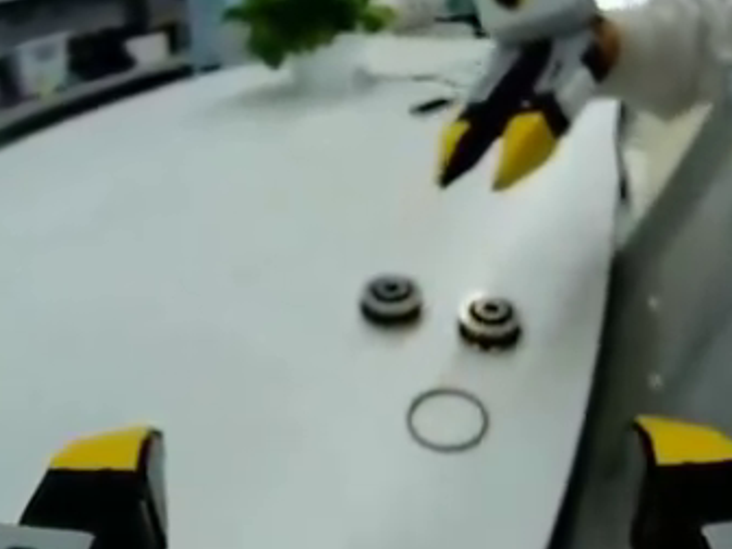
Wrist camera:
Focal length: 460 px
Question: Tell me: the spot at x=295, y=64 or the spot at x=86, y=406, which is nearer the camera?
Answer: the spot at x=86, y=406

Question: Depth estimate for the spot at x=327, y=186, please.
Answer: roughly 51 centimeters

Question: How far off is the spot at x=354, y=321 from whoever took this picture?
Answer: roughly 32 centimeters

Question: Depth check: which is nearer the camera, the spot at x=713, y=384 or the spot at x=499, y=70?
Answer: the spot at x=713, y=384

